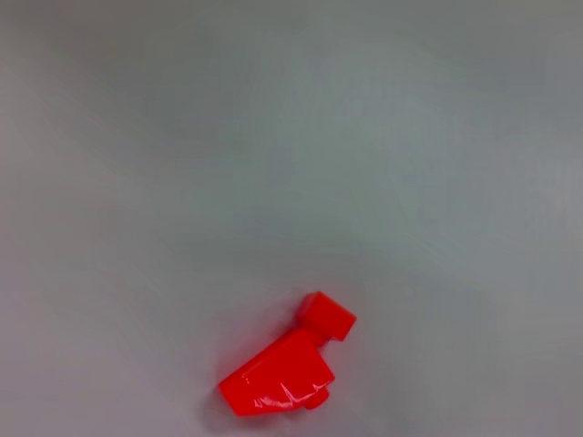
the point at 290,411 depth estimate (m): 0.18
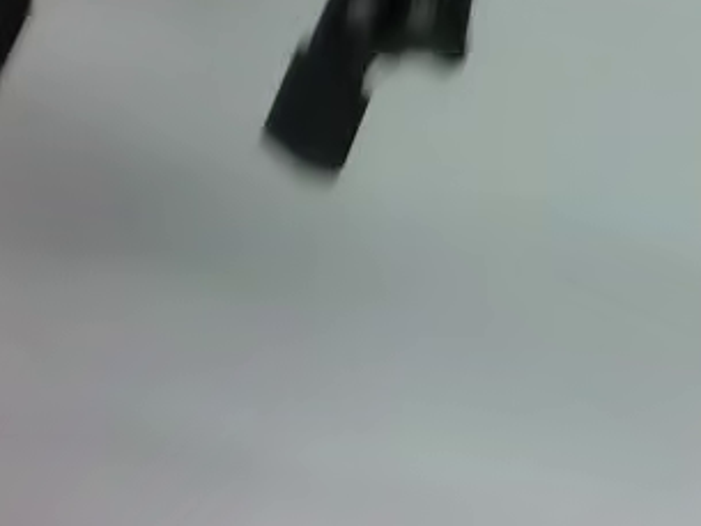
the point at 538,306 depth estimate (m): 0.39
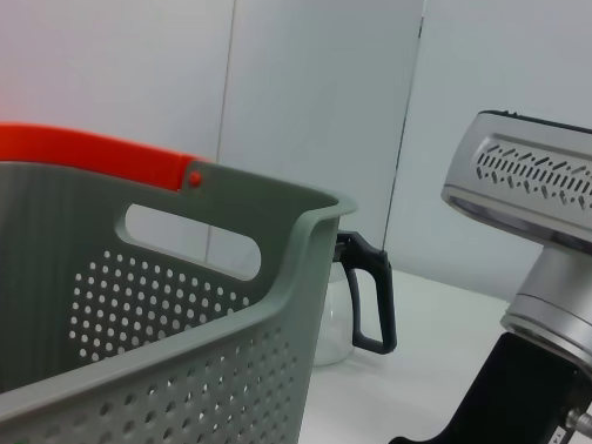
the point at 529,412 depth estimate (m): 0.34
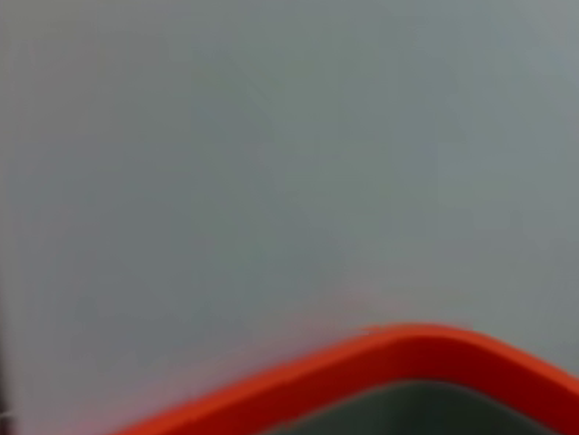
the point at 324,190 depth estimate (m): 0.35
